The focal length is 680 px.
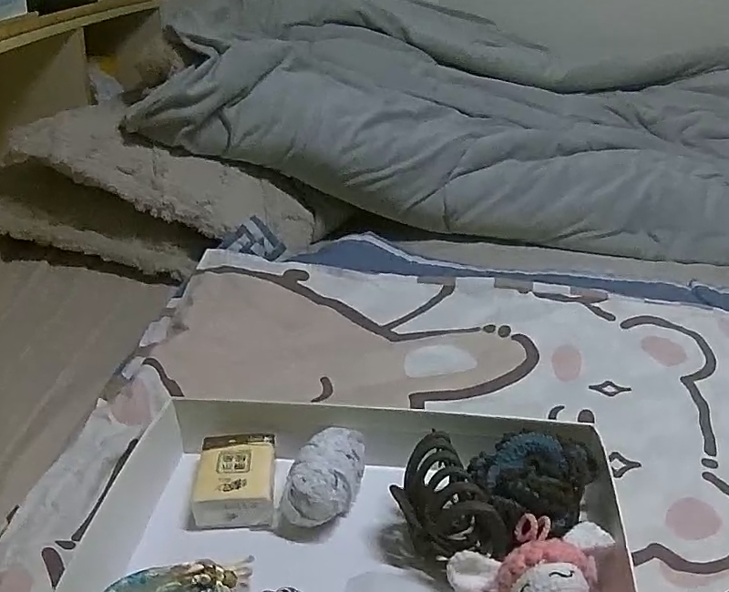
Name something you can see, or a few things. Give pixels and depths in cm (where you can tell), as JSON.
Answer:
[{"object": "dark scrunchie", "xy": [531, 471], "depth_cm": 41.1}, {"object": "yellow card box", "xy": [235, 481], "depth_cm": 43.5}, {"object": "white box", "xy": [622, 520]}, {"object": "grey yarn roll", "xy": [322, 475], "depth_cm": 41.9}]

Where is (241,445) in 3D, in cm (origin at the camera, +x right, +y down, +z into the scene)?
(-8.9, 10.3, 47.2)

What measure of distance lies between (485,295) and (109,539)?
1.431ft

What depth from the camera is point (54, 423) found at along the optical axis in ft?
1.823

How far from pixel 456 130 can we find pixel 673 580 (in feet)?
2.124

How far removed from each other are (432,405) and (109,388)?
0.895 ft

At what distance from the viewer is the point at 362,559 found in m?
0.402

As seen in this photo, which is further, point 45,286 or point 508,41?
point 508,41

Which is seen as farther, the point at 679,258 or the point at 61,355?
the point at 679,258

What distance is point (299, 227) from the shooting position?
2.771 feet

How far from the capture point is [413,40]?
1.051 metres

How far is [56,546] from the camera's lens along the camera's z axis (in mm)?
392

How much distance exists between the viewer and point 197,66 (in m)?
0.771

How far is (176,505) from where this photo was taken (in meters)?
0.452

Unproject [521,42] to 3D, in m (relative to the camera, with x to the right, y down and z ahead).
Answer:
(0.273, -0.489, 1.200)

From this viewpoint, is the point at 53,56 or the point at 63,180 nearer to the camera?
the point at 63,180

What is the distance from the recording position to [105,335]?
0.684m

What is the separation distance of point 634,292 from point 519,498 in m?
0.402
